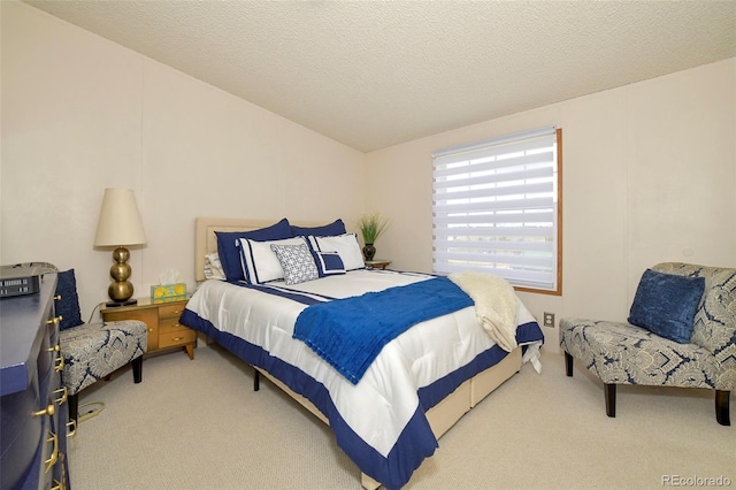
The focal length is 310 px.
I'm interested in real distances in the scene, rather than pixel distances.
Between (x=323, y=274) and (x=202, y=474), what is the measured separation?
5.72 feet

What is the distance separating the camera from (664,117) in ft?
8.06

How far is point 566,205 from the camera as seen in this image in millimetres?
2902

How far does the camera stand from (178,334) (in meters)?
2.73

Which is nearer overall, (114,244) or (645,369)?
(645,369)

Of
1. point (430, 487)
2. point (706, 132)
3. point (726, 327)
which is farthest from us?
point (706, 132)

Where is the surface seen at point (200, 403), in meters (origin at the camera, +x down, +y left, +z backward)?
(1.09, 1.15, -2.11)

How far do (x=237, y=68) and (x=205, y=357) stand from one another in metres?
2.68

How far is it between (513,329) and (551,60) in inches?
79.8

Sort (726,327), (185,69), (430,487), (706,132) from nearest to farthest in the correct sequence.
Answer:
(430,487)
(726,327)
(706,132)
(185,69)

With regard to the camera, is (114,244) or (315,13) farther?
(114,244)

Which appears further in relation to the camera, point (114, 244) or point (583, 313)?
point (583, 313)

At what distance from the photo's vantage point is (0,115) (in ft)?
7.03

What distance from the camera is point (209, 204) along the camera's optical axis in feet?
10.4

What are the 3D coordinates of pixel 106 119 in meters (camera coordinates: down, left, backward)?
(-1.05, 2.19, -2.56)

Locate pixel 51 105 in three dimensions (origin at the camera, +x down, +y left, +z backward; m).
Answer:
(-1.06, 2.41, -2.33)

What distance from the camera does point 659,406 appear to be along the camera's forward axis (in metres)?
2.03

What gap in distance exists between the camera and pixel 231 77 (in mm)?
2926

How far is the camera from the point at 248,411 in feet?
6.61

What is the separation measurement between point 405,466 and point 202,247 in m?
2.71

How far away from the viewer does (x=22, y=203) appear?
87.7 inches

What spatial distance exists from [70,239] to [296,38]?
2.37 metres

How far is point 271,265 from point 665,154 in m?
3.40
